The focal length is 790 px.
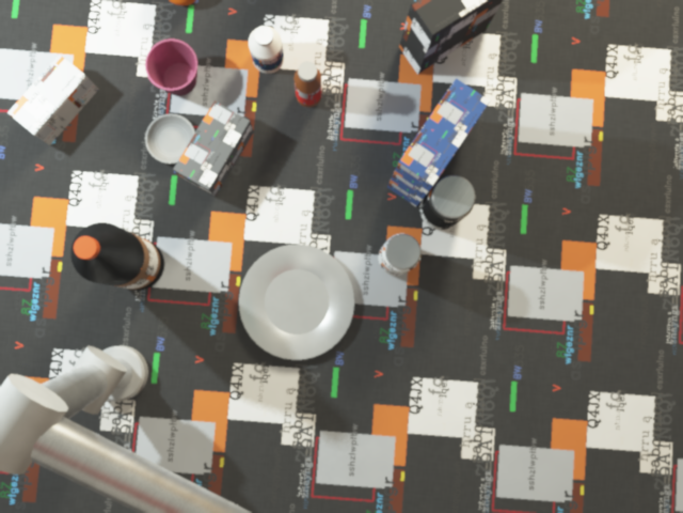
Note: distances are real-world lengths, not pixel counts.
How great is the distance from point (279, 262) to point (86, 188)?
0.359 m

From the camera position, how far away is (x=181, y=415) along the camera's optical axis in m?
1.346

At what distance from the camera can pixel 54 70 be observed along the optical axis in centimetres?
131.3

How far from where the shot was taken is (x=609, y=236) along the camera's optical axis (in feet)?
4.556

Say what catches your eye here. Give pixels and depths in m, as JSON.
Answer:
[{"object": "jar", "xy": [399, 254], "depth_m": 1.244}, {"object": "box", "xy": [443, 28], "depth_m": 1.215}, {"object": "bottle", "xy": [116, 257], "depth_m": 1.108}, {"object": "bowl", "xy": [169, 137], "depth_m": 1.382}]

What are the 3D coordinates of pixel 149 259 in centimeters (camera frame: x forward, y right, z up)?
(125.0, -30.3, -0.4)

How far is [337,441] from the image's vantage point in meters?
1.348

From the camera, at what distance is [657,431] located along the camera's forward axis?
1362mm

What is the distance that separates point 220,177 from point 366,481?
570 mm

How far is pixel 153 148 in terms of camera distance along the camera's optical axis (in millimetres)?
1372

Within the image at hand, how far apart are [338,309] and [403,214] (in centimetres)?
20.2

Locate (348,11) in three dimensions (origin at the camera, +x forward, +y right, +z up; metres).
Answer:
(1.412, 0.012, 0.437)

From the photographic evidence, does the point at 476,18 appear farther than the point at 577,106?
No

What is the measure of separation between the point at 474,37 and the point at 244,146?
0.452 meters

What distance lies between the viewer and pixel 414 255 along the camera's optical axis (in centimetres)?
124.4

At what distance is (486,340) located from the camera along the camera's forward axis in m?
1.369

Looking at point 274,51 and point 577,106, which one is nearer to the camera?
point 274,51

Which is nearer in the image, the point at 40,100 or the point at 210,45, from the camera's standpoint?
the point at 40,100
